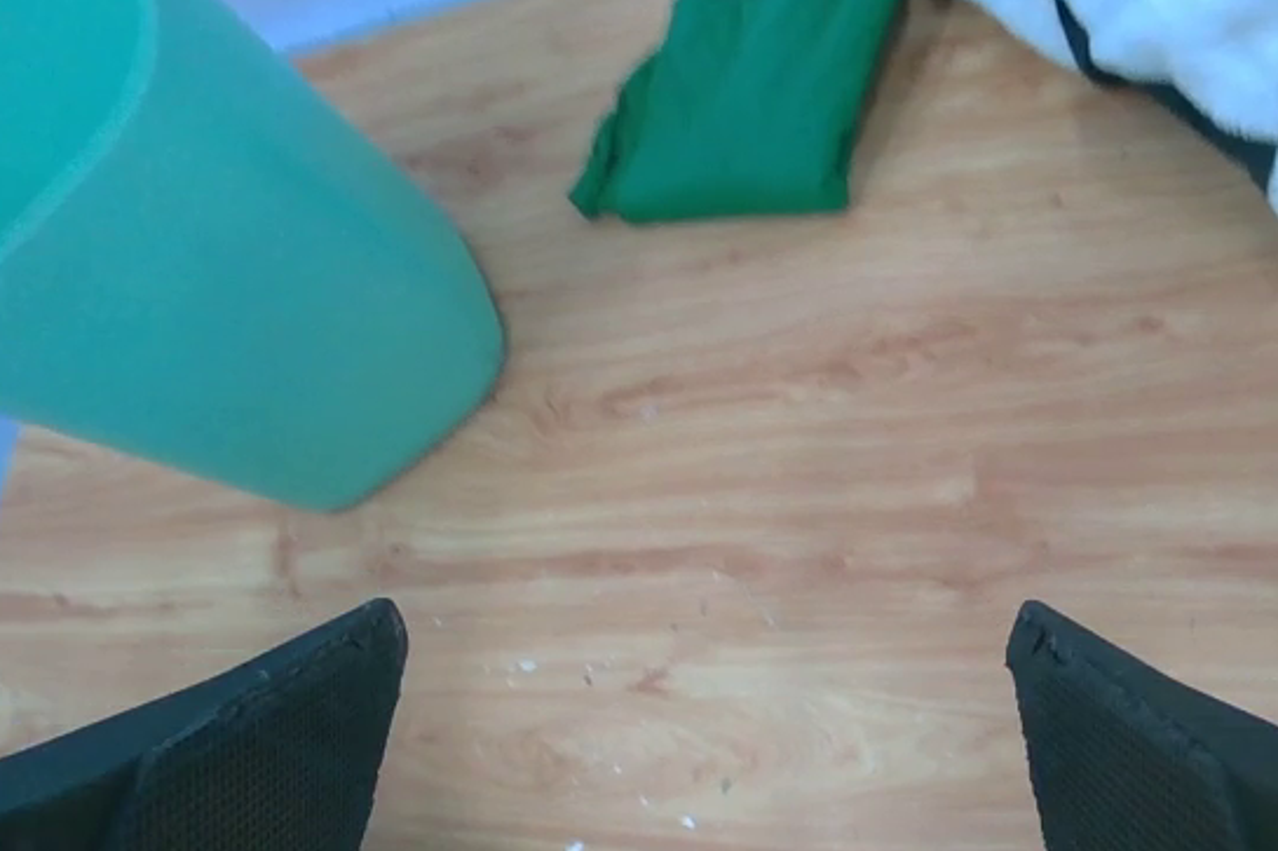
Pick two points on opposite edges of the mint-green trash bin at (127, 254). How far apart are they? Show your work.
Real size ~ 20.8 cm
Opposite edges: (101, 442), (235, 17)
Size in the image = sqrt((235 - 101)**2 + (442 - 17)**2) = 446 px
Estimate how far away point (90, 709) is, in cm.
66.1
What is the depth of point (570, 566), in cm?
54.6
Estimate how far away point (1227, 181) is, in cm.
47.0
